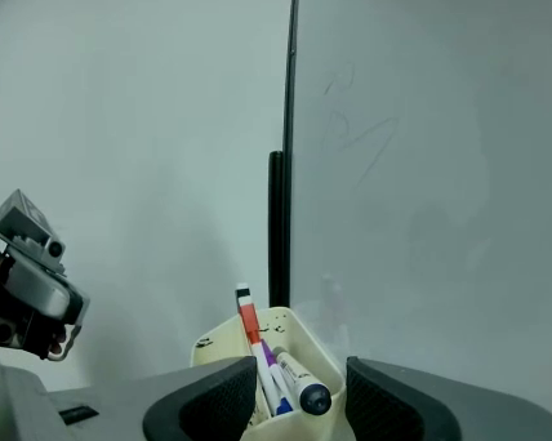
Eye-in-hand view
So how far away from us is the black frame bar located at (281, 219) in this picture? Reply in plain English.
The black frame bar located at (281, 219) sits about 0.201 metres away.

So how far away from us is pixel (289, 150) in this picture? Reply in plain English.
Pixel (289, 150) sits about 0.194 metres away.

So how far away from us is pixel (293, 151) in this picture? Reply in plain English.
Pixel (293, 151) sits about 0.189 metres away.

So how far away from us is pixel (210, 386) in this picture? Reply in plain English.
Pixel (210, 386) sits about 0.059 metres away.

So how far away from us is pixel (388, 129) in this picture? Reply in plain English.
Pixel (388, 129) sits about 0.073 metres away.

